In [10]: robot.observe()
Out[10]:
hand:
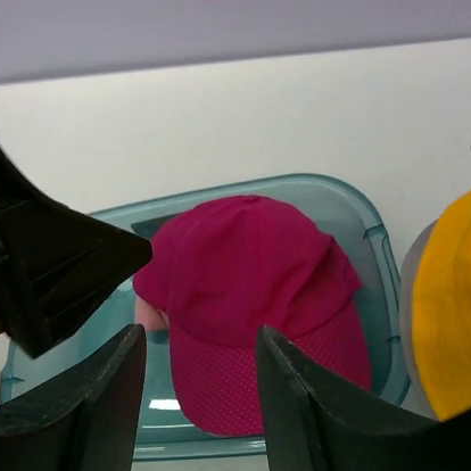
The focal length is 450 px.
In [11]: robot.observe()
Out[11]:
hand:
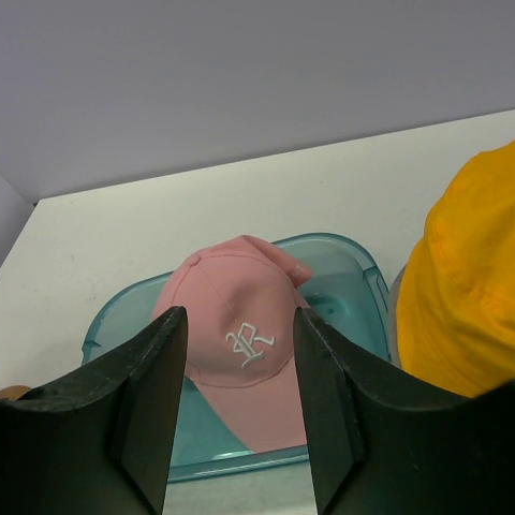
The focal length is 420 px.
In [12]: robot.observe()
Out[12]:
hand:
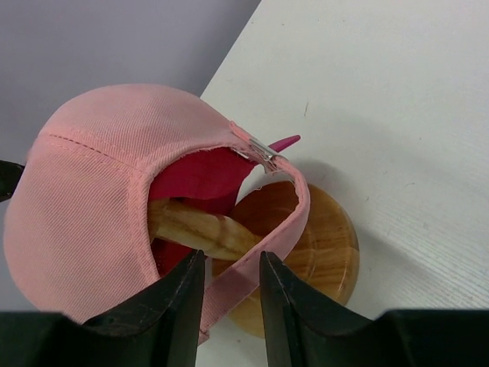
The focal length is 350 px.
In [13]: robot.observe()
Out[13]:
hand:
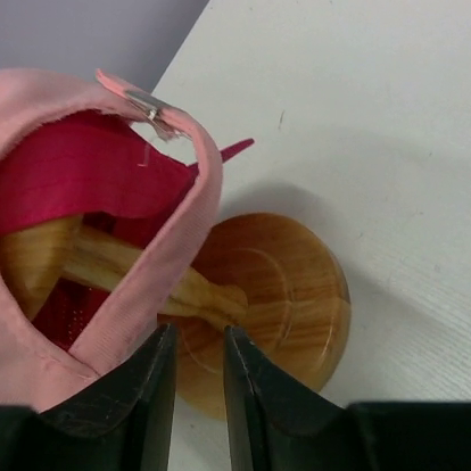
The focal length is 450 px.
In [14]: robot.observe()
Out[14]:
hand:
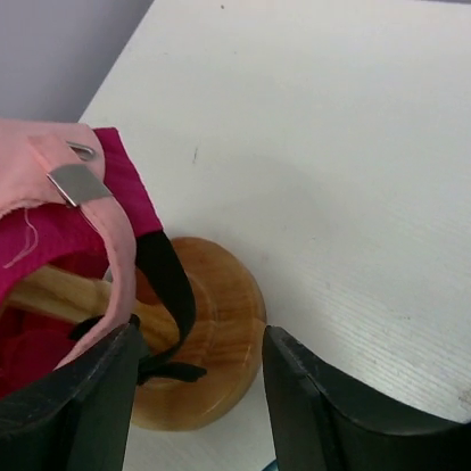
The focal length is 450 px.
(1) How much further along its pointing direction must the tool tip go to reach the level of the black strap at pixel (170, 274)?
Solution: 4.6 cm
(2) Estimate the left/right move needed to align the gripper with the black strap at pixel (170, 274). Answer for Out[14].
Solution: 1.1 cm to the left
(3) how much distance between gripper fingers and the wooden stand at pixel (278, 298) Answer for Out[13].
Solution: 16.1 cm
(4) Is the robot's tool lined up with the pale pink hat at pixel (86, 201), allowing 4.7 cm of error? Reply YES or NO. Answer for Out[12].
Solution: NO
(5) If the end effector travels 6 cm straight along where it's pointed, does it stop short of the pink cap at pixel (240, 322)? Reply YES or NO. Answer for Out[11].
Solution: YES
